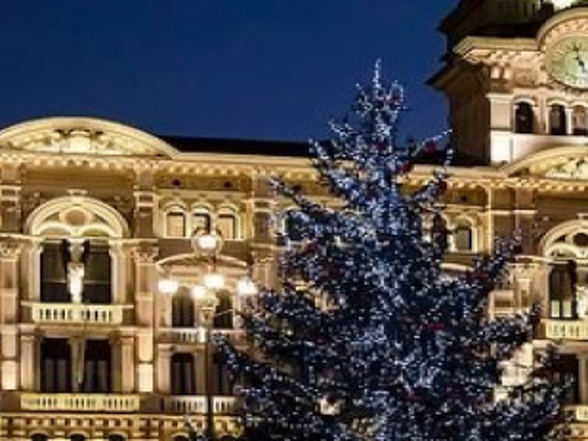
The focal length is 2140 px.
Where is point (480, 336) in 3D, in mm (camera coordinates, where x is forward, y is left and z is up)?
(35434, -3088, -1933)

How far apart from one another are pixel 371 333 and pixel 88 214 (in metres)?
37.5

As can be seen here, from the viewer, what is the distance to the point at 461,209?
73968 millimetres

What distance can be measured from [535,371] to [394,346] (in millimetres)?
3189

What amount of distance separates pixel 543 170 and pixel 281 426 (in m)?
41.1

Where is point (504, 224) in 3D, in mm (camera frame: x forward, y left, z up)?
(74331, -7340, -130)

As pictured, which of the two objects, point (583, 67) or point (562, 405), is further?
point (583, 67)

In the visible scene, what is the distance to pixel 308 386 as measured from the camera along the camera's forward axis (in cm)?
3463

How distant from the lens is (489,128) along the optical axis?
75.2m

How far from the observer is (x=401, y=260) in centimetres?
3520

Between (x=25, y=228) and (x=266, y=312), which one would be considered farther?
(x=25, y=228)

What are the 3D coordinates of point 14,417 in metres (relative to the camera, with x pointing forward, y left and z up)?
(69.39, 9.01, -6.34)

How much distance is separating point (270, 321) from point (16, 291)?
35.5m

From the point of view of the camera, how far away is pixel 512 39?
75376 millimetres

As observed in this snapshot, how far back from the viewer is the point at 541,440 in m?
36.0

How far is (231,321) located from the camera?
72225 millimetres

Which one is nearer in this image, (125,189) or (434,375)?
(434,375)

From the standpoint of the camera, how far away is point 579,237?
75.0 m

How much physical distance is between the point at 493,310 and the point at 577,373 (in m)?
3.69

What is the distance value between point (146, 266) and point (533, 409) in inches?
1454

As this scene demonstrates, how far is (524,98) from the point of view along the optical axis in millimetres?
75757
